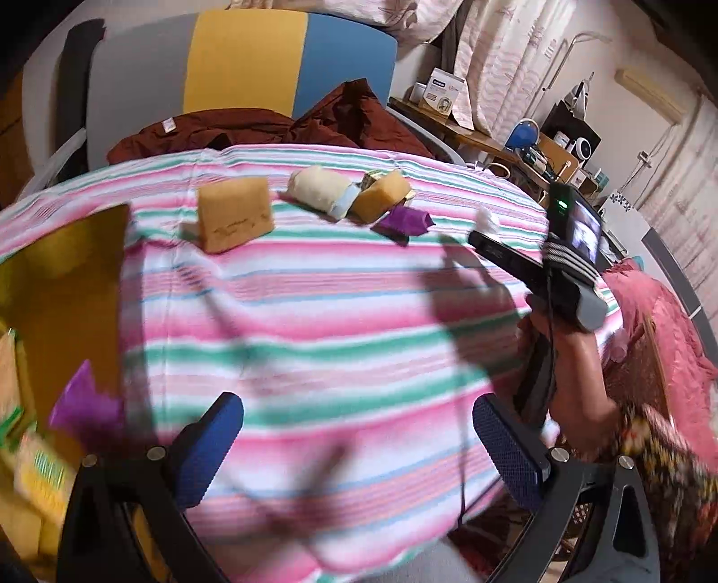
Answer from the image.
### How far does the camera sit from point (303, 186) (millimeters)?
268 millimeters.

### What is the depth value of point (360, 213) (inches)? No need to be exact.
12 inches.

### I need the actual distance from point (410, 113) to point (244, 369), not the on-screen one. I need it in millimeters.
1309 millimeters.

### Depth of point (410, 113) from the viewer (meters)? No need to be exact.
1.00 meters.

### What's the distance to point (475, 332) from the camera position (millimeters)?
253 millimeters.

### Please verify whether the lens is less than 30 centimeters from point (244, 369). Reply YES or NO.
YES.

